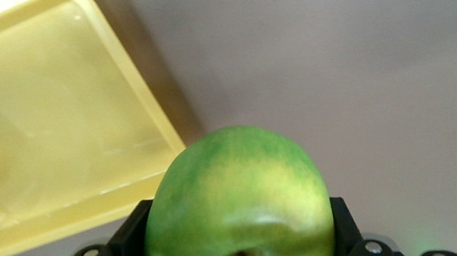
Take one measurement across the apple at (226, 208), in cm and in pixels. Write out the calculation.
Physical size ≈ 6.9 cm
Opposite edges: (151, 208), (330, 208)
Apparent size = 330 - 151 = 179 px
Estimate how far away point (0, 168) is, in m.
0.390
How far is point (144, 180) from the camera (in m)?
0.403
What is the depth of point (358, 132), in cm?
38.8
